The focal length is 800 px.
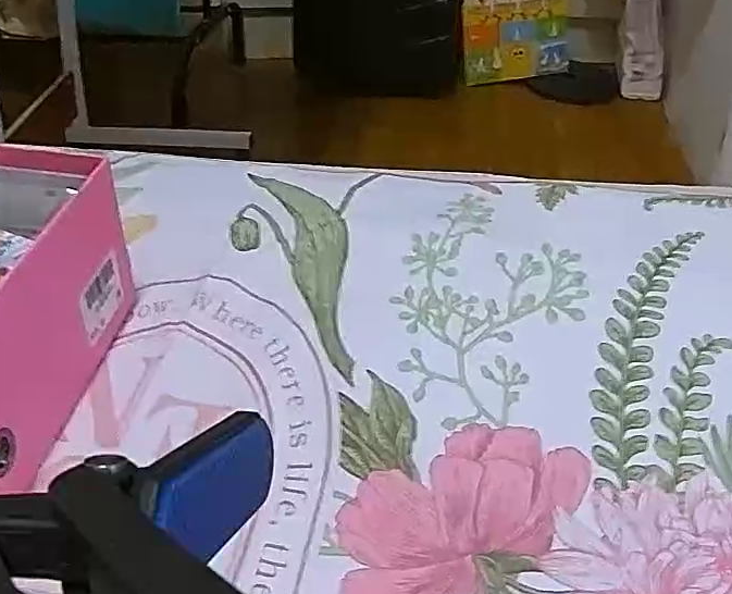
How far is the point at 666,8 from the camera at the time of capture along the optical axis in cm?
171.3

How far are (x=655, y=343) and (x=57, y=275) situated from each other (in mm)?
356

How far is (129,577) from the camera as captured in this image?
0.073 metres

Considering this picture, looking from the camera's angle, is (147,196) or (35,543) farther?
(147,196)

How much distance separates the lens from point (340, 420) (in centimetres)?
44.6

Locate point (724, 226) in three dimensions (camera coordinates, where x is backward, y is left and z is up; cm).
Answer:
(-58.7, -27.8, 5.3)

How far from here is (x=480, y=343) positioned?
0.493m

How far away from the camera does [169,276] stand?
555 mm

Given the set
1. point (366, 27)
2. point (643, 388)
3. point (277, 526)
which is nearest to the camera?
point (277, 526)

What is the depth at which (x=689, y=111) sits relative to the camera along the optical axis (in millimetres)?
1579

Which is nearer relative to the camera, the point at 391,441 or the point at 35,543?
the point at 35,543

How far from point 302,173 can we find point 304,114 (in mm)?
1086

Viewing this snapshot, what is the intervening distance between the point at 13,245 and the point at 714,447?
428 millimetres

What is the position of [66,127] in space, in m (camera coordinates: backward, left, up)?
(-1.504, 0.599, 0.318)

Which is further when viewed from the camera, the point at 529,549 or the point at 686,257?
the point at 686,257

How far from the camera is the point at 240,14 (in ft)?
6.081

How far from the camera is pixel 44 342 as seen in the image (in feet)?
1.379

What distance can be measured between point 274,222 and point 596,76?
145.1 cm

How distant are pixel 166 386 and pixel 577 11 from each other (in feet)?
5.450

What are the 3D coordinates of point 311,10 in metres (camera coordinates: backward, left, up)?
(-1.663, 0.130, 0.606)

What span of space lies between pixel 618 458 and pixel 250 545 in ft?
0.645

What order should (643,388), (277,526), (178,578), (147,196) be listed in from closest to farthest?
(178,578), (277,526), (643,388), (147,196)

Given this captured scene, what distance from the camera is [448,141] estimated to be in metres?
1.643
